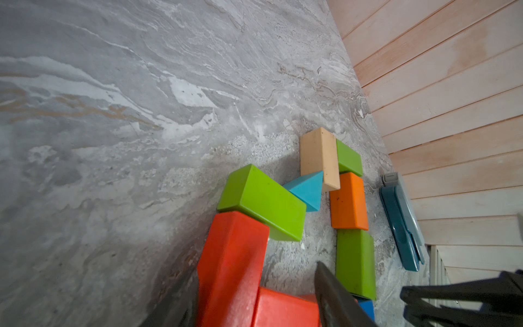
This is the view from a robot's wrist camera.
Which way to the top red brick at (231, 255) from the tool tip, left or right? My answer: left.
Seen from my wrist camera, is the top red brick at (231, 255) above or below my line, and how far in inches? Target offset 0.3 inches up.
